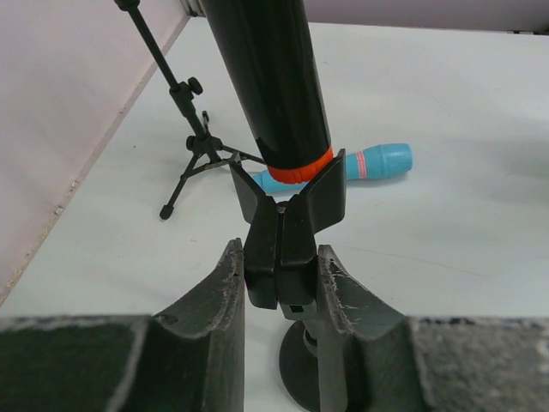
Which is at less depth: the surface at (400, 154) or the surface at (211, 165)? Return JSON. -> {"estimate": "surface at (400, 154)"}
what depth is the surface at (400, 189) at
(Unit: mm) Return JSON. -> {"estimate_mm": 489}
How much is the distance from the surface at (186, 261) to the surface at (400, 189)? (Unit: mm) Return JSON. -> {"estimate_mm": 304}
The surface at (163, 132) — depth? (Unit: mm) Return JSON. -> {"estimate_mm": 635}
